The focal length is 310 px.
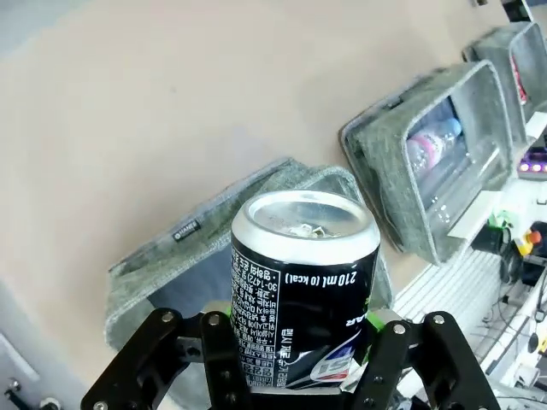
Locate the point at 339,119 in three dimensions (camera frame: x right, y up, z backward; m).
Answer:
(0.091, 0.124, -0.408)

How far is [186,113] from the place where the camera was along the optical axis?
1.119 feet

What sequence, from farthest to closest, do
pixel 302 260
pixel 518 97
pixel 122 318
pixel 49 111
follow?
1. pixel 518 97
2. pixel 49 111
3. pixel 122 318
4. pixel 302 260

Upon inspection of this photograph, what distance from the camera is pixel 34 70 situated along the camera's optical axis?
267 millimetres

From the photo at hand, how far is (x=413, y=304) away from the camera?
68.3cm

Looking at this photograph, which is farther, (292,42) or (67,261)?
(292,42)

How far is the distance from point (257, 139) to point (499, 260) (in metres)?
0.92

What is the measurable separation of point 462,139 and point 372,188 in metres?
0.26

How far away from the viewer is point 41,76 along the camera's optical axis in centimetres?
27.2

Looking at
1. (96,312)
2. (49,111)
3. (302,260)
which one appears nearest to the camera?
(302,260)

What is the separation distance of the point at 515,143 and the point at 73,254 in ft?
2.57

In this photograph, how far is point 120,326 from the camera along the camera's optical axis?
0.24 meters

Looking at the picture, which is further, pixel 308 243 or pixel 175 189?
pixel 175 189

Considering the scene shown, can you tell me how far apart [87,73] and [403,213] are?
16.74 inches

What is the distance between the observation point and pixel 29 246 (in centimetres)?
29.2

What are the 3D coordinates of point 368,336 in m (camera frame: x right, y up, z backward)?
(0.037, -0.048, -0.108)

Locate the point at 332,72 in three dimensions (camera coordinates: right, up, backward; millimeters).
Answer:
(82, 190, -396)

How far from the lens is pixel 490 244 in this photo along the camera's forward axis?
70.0 cm

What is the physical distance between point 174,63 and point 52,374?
44.9 cm

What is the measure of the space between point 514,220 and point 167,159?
2.974 feet

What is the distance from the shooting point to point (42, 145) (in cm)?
28.6

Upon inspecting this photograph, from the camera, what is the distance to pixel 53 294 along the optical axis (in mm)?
307

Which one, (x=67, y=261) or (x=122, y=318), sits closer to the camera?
(x=122, y=318)
